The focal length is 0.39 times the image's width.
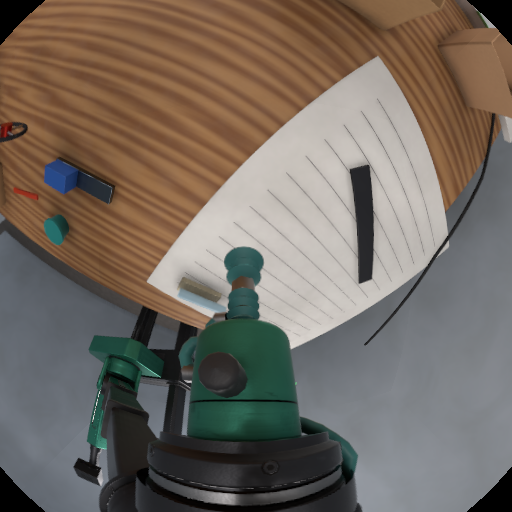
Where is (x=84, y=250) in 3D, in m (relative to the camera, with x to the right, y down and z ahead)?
(-0.562, -0.018, 0.485)

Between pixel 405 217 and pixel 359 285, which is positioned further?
pixel 359 285

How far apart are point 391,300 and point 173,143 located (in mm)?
1417

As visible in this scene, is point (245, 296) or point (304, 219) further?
point (304, 219)

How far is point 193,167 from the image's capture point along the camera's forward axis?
372mm

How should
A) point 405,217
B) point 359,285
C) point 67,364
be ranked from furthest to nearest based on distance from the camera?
1. point 67,364
2. point 359,285
3. point 405,217

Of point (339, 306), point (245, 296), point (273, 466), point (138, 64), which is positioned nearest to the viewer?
point (273, 466)

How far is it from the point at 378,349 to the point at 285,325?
0.803 m

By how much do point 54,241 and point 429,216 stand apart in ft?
3.839

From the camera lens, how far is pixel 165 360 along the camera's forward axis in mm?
826

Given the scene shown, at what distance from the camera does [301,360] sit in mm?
1538

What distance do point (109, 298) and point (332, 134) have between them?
94.47 inches

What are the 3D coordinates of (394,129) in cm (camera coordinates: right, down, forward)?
(30.9, -28.2, 30.6)

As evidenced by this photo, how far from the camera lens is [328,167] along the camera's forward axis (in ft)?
1.230

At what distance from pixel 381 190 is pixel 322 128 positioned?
0.213 meters

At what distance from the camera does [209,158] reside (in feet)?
1.190

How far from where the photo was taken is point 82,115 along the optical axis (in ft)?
0.823

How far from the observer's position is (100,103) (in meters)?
0.247

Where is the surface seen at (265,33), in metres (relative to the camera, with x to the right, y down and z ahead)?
(0.017, -0.409, 0.201)

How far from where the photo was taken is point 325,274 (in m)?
0.565

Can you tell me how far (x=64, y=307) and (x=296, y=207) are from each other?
2.413 meters

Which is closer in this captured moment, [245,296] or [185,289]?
[245,296]

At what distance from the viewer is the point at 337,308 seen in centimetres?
68.0
